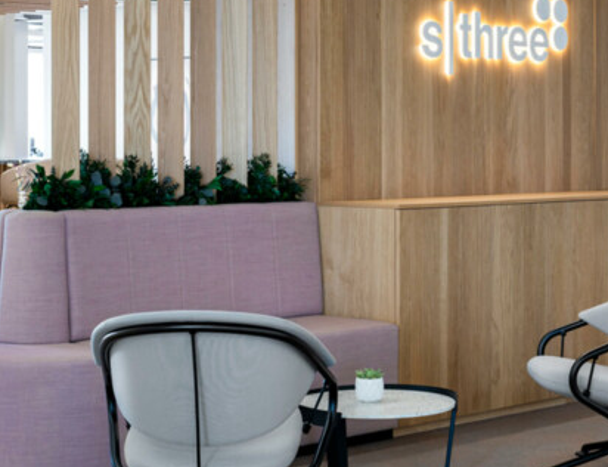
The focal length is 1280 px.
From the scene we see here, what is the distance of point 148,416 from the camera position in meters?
4.21

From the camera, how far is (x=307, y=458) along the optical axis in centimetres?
604

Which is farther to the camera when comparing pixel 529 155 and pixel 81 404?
pixel 529 155

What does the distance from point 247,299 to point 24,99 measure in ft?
41.5

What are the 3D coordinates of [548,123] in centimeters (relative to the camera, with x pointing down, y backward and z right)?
(-70, -808, 156)

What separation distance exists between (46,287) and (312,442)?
1.41 meters

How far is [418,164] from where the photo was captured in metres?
7.39

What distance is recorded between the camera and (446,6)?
741 cm

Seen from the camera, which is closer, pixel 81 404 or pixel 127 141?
pixel 81 404

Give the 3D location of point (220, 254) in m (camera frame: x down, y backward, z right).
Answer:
(0.11, -6.40, -0.41)

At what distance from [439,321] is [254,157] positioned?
1338mm

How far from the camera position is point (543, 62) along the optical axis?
800cm

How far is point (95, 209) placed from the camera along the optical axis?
617 centimetres

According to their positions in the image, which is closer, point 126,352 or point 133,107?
point 126,352

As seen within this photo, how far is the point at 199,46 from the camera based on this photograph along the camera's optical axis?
677cm

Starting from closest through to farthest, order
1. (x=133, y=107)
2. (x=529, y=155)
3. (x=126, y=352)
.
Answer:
1. (x=126, y=352)
2. (x=133, y=107)
3. (x=529, y=155)

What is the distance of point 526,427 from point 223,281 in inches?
69.6

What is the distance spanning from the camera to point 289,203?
6.78 meters

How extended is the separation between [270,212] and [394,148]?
1.00 m

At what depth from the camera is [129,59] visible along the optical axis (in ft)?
21.2

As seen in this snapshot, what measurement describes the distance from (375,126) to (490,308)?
3.99 ft

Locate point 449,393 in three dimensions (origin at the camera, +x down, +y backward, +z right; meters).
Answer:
(0.68, -5.44, 0.62)

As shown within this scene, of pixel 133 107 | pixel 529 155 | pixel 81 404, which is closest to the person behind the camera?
pixel 81 404
